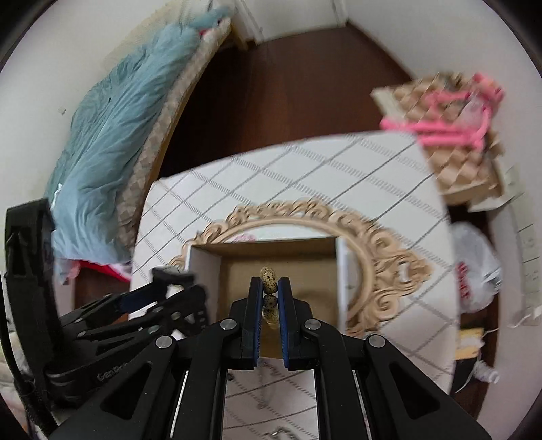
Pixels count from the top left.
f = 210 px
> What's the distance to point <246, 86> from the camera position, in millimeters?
About 1191 millimeters
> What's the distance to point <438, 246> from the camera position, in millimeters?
About 202 millimeters
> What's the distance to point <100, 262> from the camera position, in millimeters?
About 399 millimeters
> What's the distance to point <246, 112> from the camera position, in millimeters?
About 1077 millimeters
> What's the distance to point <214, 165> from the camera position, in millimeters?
About 376 millimeters
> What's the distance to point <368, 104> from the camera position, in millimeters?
About 822 millimeters
